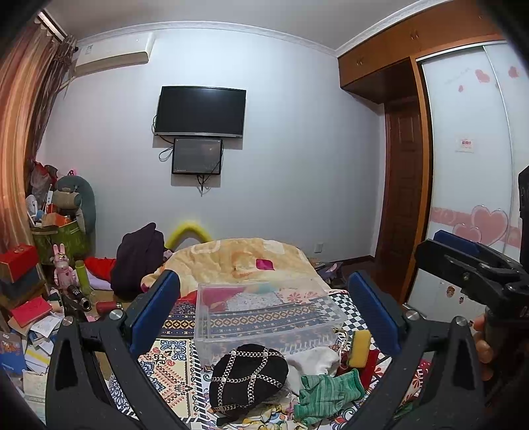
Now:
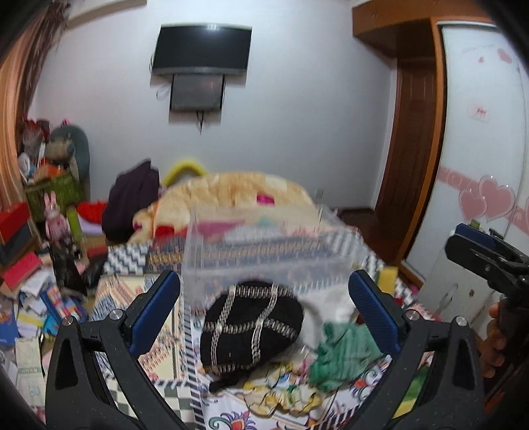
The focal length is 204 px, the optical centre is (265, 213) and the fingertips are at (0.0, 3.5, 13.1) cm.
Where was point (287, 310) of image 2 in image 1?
[275, 366]
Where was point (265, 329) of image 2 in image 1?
[257, 380]
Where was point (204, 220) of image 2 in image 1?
[209, 294]
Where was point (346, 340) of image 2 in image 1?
[321, 388]
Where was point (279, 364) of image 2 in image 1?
[270, 405]
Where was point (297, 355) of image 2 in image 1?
[285, 399]
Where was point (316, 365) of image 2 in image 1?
[297, 406]
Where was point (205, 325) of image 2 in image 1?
[213, 378]
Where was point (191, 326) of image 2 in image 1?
[202, 379]
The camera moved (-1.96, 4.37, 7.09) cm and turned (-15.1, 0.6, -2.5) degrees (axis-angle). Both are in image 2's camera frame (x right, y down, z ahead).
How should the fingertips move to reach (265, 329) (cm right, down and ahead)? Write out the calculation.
Match in image 1: (257, 380)
Lens distortion: too large to triangulate
Depth by eye ≈ 16.7 cm
Right of the camera ≈ 0.0 cm
Down from the camera ≈ 10.8 cm
From the fingertips = (right, down, depth) - fingertips = (0.0, 10.8, 16.7) - (0.0, 3.5, 13.1) = (0.0, 7.3, 3.6) cm
If I closed now, would that point be between the fingertips? no
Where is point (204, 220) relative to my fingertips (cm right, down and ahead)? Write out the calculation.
Match in image 1: (209, 294)
Lens distortion: too large to triangulate
Depth by eye ≈ 35.4 cm
Right of the camera ≈ -10.9 cm
Down from the camera ≈ 1.3 cm
From the fingertips = (right, down, depth) - fingertips = (-10.9, 1.3, 35.4) - (0.0, 3.5, 13.1) = (-10.9, -2.2, 22.3) cm
If I closed now, would that point be between the fingertips? no
